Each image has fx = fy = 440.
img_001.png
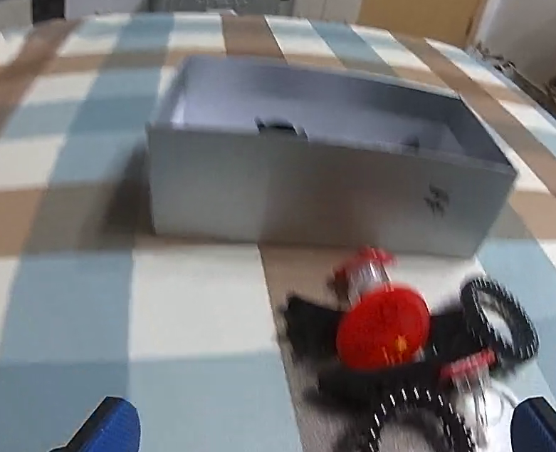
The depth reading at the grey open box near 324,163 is 194 mm.
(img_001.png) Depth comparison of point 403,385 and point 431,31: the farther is point 431,31.
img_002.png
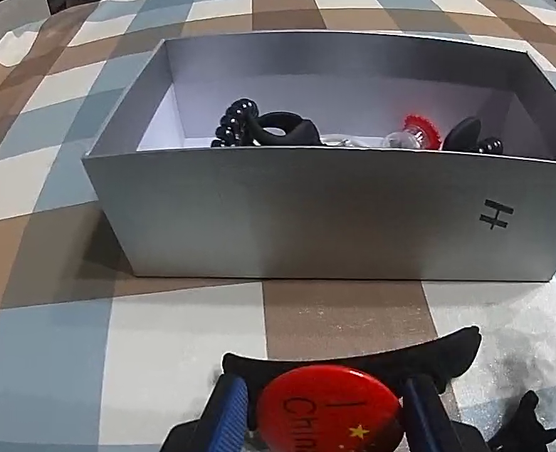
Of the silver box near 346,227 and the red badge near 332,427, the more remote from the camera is the silver box.
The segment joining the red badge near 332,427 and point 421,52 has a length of 171 mm.
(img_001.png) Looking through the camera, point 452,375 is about 155 mm away.
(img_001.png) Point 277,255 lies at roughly 220 mm from the camera.
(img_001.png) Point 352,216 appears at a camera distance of 214 mm.
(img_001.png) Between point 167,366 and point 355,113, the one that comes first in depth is point 167,366.
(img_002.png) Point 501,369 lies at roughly 139 mm from the camera.
